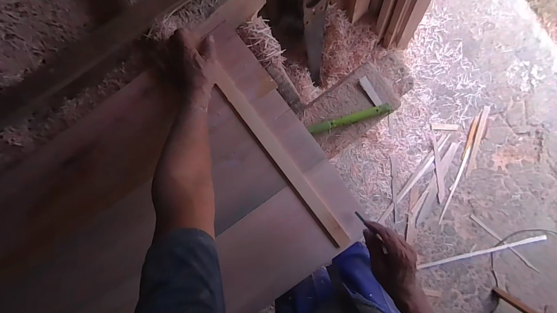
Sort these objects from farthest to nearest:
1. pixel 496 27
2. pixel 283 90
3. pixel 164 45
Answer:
pixel 496 27 > pixel 283 90 > pixel 164 45

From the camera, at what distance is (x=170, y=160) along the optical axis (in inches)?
13.53

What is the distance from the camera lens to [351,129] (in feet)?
1.981

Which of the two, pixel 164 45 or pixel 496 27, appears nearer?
pixel 164 45

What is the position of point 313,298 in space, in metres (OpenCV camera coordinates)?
(0.076, 0.307, 0.536)

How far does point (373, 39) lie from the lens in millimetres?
1119

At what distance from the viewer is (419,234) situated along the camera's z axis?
1.318m

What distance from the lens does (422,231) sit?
1.318 m

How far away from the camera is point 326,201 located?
1.814 ft

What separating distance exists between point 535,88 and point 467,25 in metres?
0.470

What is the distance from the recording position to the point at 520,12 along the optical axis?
128.2 cm

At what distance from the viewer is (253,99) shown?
1.783 ft

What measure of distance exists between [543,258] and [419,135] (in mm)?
982

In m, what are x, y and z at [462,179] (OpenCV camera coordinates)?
(0.968, 0.122, 1.311)

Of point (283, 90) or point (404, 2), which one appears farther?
point (404, 2)

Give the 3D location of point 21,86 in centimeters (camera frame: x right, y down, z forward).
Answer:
(-58.7, -16.0, 56.9)

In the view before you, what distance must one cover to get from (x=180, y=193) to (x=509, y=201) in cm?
167.3

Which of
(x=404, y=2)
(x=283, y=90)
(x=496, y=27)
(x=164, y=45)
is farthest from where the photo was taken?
(x=496, y=27)

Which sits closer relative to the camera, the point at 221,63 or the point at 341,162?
the point at 221,63

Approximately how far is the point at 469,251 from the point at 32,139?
5.947ft

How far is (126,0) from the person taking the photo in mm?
546

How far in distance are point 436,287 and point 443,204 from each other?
17.44 inches

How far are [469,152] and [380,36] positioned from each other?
2.544 ft
